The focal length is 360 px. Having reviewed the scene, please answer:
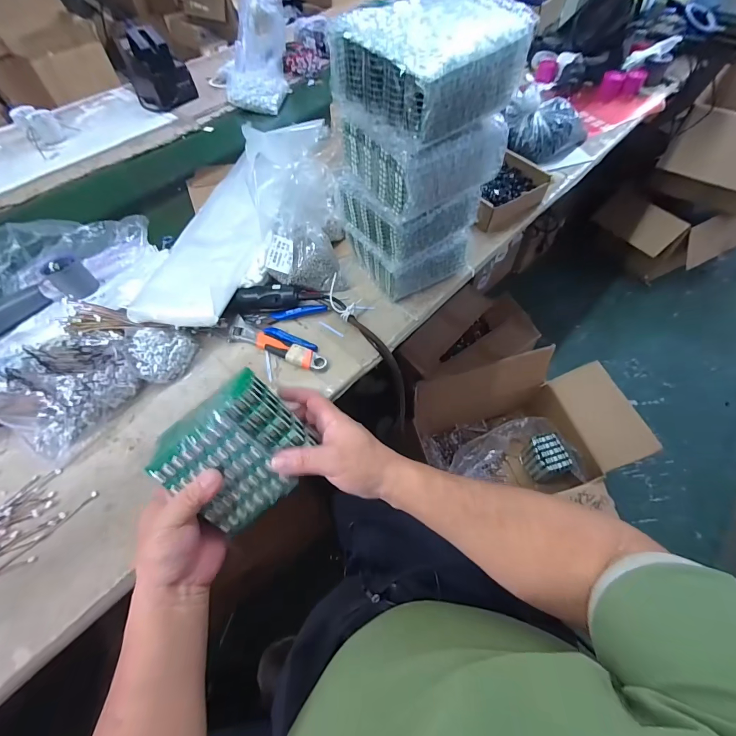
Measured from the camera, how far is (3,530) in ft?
1.354

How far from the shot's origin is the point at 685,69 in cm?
100.4

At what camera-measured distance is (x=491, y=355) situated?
114.0 cm

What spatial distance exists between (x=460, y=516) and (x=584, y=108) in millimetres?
1133

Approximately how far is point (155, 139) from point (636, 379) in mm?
1651

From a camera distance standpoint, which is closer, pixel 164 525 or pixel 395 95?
pixel 164 525

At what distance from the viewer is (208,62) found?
3.688ft

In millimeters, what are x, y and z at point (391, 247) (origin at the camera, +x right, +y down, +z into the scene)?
(33, -170, 501)

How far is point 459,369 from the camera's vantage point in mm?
1133

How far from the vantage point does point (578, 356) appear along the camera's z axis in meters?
1.339

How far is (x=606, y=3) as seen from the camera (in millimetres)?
914

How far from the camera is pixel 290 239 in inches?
21.61

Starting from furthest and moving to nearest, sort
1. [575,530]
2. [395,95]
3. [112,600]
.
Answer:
[112,600], [395,95], [575,530]

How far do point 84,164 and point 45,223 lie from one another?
353 millimetres

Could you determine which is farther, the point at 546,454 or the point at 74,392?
the point at 546,454

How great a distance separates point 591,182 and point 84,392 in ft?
5.510

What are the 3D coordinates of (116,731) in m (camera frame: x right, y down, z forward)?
(-0.190, 0.275, 0.269)

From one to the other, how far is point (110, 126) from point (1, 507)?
1000 millimetres

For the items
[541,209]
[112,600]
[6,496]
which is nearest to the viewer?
[112,600]

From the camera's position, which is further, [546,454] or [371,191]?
[546,454]

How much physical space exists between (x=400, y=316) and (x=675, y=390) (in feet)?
3.928

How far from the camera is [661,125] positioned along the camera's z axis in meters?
1.198

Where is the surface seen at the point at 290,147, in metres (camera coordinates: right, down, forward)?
(-0.146, -0.415, 0.670)
